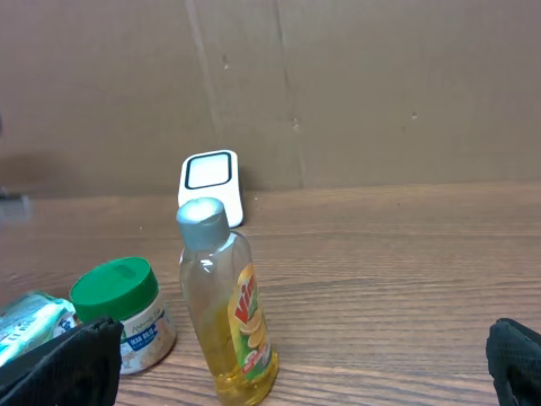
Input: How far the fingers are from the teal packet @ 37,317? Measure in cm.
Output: Approximately 34.1cm.
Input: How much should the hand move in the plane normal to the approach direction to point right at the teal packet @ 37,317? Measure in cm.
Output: 24.6cm left; 15.6cm down.
